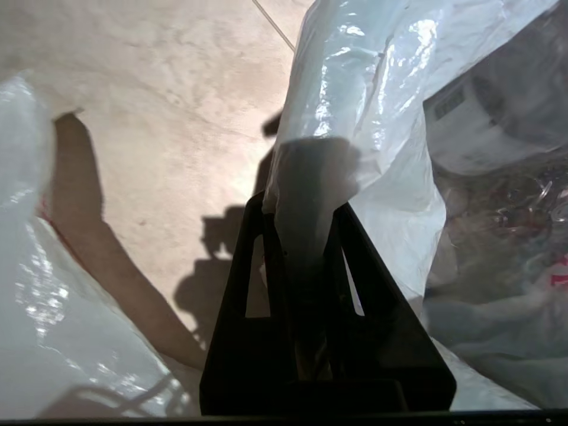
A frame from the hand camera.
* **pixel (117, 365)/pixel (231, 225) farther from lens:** Pixel (231, 225)
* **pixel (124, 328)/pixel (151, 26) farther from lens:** Pixel (151, 26)
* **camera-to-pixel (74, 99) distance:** 39.6 centimeters
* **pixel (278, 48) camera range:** 39.0 centimeters
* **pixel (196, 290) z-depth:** 38.4 centimeters
